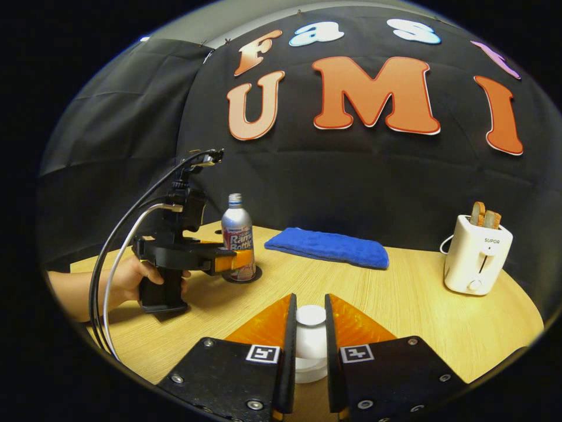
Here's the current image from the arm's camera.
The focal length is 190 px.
When the point at (264,321) and the point at (343,261) are compared by camera distance, the farther is the point at (343,261).
Seen from the camera, the point at (309,233) lies at a depth of 617 millimeters.
The distance from the camera to the point at (427,92) is 279 millimeters.
The camera's distance to the point at (348,224) comes out to 562 millimeters.
The camera sees the point at (325,224) at a depth of 606 millimeters.
The point at (379,169) is at a depth of 453 millimeters.
